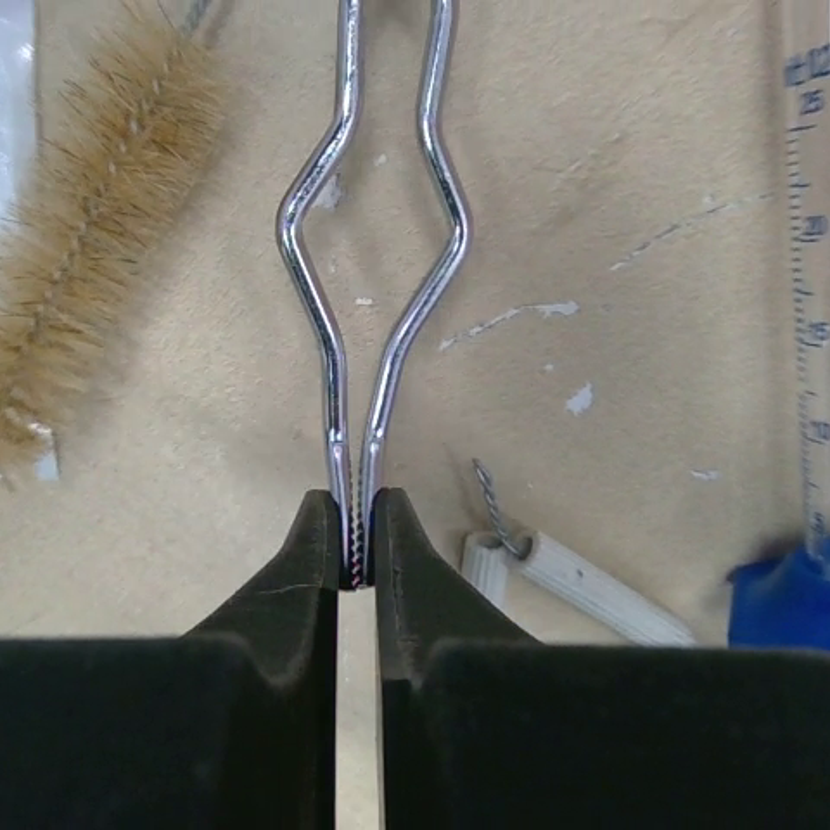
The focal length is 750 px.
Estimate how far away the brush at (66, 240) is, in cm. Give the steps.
Real size: about 2.9 cm
Edge pixels: (10, 214), (148, 279)
Apparent size = sqrt((148 - 10)^2 + (279 - 214)^2) = 153 px
Depth = focal length * real size / apparent size = 750 * 2.9 / 153 = 14.2 cm
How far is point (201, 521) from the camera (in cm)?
17.4
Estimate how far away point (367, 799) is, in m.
0.206
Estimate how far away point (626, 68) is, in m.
0.144
